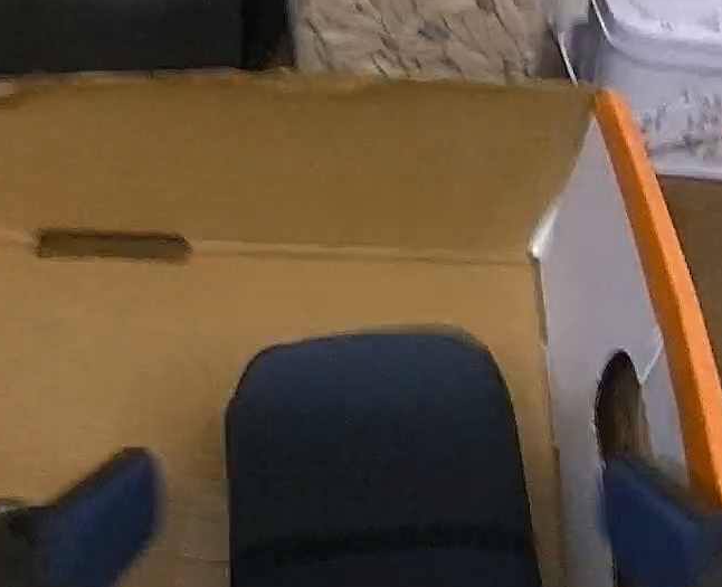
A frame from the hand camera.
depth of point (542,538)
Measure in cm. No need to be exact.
Looks like 21 cm.
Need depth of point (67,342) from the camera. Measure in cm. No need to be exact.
Its depth is about 26 cm.
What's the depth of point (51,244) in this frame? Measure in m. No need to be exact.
0.29 m or so.
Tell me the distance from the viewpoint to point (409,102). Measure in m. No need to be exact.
About 0.24 m from the camera.
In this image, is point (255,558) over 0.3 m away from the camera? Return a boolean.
false
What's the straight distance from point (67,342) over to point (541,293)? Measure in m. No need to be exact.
Straight line: 0.15 m.
